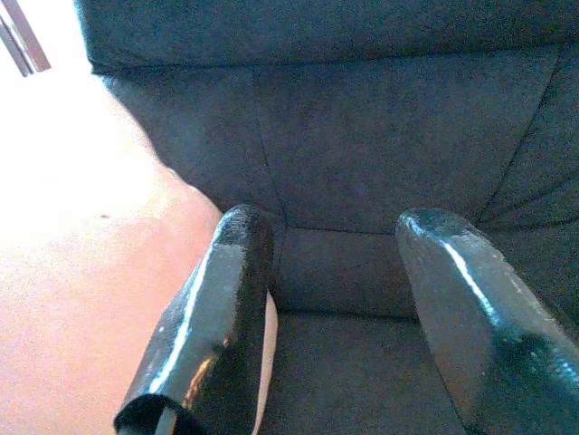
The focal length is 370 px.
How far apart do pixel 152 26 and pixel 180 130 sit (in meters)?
0.117

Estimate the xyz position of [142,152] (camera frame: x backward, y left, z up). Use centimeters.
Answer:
(-41.3, 16.5, 6.1)

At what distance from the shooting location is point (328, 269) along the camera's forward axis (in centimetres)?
44.1

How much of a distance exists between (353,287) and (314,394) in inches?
5.09

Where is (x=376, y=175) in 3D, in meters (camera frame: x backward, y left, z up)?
(-0.391, -0.096, 0.034)

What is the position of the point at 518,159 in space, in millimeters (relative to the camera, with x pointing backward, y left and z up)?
(-367, -235, 47)

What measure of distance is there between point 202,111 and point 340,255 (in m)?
0.232

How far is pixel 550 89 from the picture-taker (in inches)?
13.68

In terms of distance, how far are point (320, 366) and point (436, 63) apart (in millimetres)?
338

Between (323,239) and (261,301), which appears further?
(323,239)

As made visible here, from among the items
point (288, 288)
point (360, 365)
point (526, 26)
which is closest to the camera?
point (526, 26)

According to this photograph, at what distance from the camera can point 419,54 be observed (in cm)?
36.6

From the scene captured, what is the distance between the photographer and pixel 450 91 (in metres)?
0.359

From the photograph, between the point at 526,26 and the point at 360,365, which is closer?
the point at 526,26

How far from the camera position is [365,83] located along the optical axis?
37.3 cm

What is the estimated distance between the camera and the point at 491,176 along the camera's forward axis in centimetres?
37.5

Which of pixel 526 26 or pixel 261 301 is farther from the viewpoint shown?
pixel 526 26

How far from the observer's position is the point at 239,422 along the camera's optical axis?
6.2cm

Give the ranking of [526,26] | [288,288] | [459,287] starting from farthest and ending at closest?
[288,288] → [526,26] → [459,287]

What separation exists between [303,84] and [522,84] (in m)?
0.214

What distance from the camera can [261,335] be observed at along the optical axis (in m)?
0.070

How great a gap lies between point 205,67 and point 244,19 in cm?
7.3

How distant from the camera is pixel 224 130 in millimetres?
417
